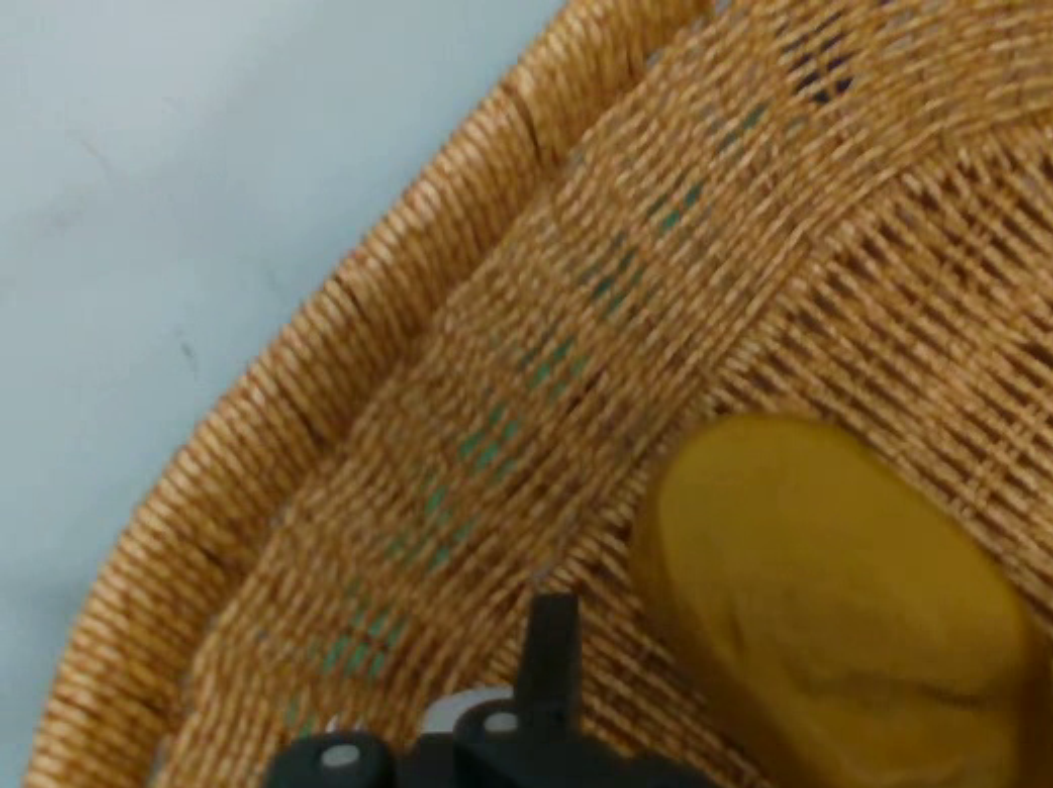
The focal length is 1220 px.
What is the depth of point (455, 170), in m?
0.211
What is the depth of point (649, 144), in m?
0.241
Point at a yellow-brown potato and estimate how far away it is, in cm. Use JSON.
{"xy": [855, 637], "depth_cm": 20.1}
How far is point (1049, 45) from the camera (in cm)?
26.7
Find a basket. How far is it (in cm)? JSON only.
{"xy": [981, 233], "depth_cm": 26.5}
